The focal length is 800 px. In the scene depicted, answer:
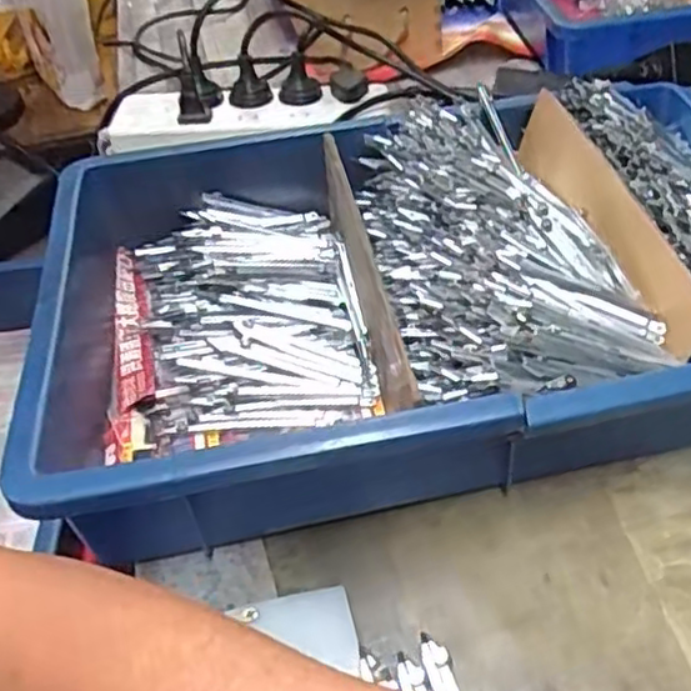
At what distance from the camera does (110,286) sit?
0.534 metres

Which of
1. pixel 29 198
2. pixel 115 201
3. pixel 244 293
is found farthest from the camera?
pixel 29 198

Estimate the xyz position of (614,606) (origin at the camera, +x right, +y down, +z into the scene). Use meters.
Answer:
(0.122, 0.119, 0.349)

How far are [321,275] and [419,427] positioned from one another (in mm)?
195

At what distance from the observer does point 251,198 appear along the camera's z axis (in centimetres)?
56.1

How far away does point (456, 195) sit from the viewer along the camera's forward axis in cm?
43.8

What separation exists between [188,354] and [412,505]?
16.4 centimetres

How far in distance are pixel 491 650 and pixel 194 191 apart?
350 millimetres

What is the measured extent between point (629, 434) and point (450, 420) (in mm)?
99

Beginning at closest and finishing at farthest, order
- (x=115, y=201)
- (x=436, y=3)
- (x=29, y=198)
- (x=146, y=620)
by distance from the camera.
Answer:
1. (x=146, y=620)
2. (x=115, y=201)
3. (x=436, y=3)
4. (x=29, y=198)

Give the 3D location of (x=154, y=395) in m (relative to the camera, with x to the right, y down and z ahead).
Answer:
(-0.105, 0.028, 0.463)

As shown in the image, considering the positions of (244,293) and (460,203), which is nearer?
(460,203)

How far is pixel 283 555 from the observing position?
389mm

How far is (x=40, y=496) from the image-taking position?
0.331m

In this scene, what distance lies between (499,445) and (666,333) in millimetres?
110

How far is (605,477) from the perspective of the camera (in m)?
0.400

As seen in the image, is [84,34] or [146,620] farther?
[84,34]

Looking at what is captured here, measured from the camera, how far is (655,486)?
392mm

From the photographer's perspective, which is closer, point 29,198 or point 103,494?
point 103,494

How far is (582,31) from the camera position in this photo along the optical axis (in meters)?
0.636

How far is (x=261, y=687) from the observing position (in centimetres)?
26.6

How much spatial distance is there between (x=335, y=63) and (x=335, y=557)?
488mm

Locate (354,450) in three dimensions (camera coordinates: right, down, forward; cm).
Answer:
(0.5, 4.5, 34.3)
